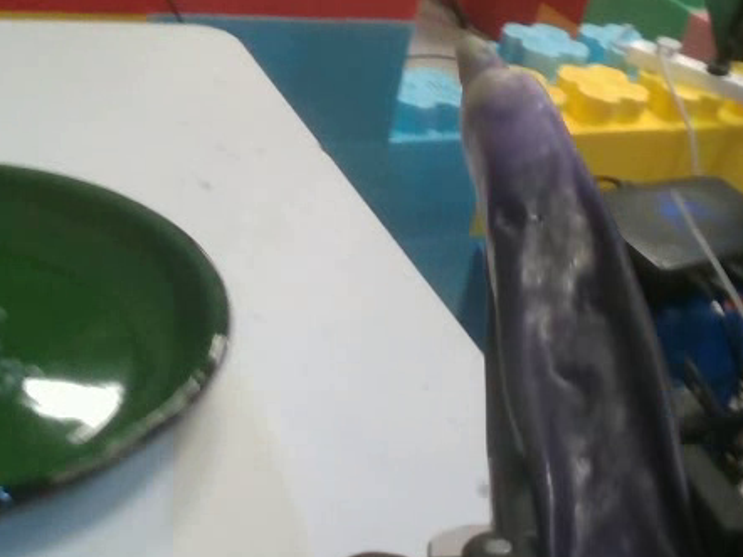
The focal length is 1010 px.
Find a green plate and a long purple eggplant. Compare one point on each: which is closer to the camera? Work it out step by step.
Green plate: at (57, 327), depth ≈ 43.9 cm
Long purple eggplant: at (580, 357), depth ≈ 17.3 cm
Compare the depths: 17.3 < 43.9
Closer to the camera: long purple eggplant
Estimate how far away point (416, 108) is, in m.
1.242
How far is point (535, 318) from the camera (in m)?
0.174
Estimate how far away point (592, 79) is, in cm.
142.5
